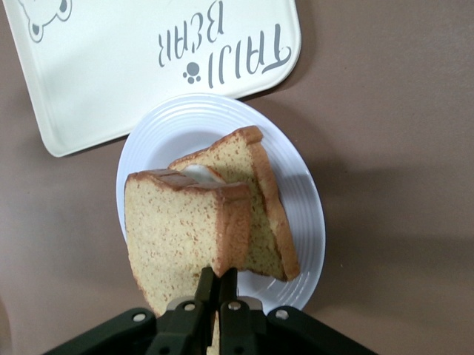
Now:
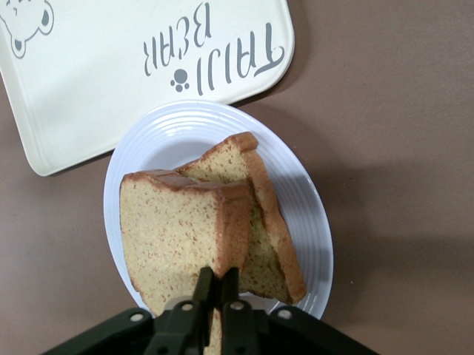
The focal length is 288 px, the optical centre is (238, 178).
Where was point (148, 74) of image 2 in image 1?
[162, 65]
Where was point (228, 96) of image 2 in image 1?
[237, 91]
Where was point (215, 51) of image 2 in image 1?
[227, 47]
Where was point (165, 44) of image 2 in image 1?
[179, 37]
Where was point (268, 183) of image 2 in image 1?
[270, 173]
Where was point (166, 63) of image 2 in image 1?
[179, 56]
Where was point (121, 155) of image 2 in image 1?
[134, 141]
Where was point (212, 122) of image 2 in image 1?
[221, 115]
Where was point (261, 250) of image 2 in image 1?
[261, 233]
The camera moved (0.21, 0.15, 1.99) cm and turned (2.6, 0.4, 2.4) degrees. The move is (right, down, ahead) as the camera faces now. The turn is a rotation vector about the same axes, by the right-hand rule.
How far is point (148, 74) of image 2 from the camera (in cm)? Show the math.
Match in image 1: (162, 65)
Lens distortion: small
Corrected for the turn = (162, 65) rotated by (-2.6, -0.4, -2.4) degrees = (157, 83)
Shift in x = 157 − 148 = 9 px, too small to triangulate
Depth ≈ 26.5 cm
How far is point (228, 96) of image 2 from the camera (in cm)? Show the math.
Match in image 1: (237, 91)
Lens distortion: small
Corrected for the turn = (237, 91) rotated by (-2.6, -0.4, -2.4) degrees = (232, 105)
Shift in y = 105 − 96 = 9 px, too small to triangulate
Depth ≈ 22.8 cm
